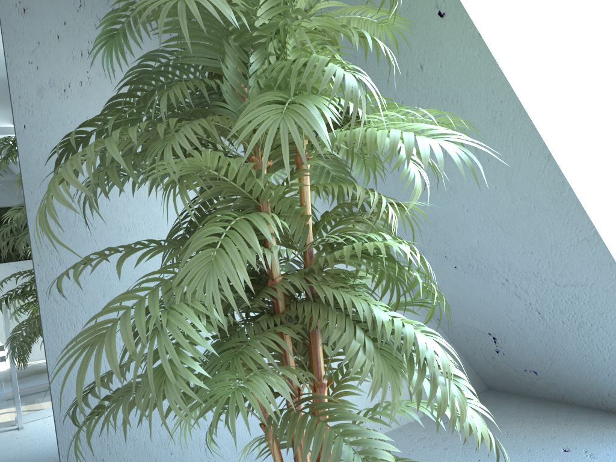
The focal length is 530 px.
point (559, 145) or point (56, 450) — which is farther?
point (56, 450)

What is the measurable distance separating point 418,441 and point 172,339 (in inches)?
75.4

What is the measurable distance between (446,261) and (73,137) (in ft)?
5.91

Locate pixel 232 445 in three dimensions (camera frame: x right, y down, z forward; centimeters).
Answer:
(-31, 88, 220)

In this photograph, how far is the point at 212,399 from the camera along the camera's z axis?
2.87ft

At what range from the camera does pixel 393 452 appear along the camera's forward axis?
2398 millimetres

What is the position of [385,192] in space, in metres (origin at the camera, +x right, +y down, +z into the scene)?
(0.34, -0.17, 2.35)

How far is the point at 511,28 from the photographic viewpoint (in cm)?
163

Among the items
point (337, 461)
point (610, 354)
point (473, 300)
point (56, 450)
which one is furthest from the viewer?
point (473, 300)

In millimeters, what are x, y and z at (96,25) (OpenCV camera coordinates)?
(-813, -790, 2052)

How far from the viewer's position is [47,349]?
6.10 feet

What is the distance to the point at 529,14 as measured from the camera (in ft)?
5.54

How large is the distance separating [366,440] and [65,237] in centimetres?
141

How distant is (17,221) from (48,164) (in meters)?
0.23

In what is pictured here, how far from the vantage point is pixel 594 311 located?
2085 millimetres

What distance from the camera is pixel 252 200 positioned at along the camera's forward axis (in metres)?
1.09

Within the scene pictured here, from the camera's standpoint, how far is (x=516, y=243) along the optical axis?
208 centimetres

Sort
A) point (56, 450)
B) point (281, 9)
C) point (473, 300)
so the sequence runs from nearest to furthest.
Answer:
point (281, 9)
point (56, 450)
point (473, 300)

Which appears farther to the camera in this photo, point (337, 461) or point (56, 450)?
point (56, 450)

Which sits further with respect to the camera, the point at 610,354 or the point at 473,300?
the point at 473,300

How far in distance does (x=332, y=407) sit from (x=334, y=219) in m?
0.46

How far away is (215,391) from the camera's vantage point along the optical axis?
35.0 inches

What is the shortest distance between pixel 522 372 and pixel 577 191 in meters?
1.31
